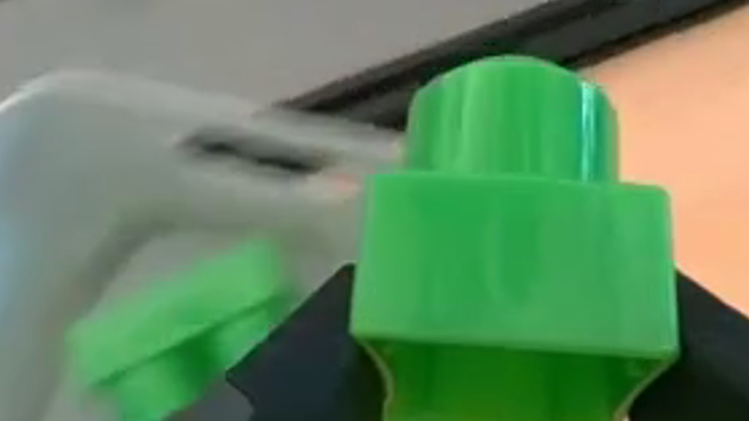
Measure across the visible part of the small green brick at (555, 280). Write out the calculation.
Real size ≈ 3.1 cm
Edges: (350, 309), (671, 265)
Apparent size = √((671 − 350)² + (309 − 265)²) = 324 px
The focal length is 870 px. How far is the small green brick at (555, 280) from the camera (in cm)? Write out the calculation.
Distance from the camera = focal length × real size ÷ apparent size = 870 × 3.1 ÷ 324 = 8.3 cm
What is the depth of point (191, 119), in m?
0.227
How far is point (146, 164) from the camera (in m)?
0.241
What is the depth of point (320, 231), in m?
0.263
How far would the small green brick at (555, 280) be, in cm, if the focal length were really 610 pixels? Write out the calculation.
Distance from the camera = focal length × real size ÷ apparent size = 610 × 3.1 ÷ 324 = 5.8 cm
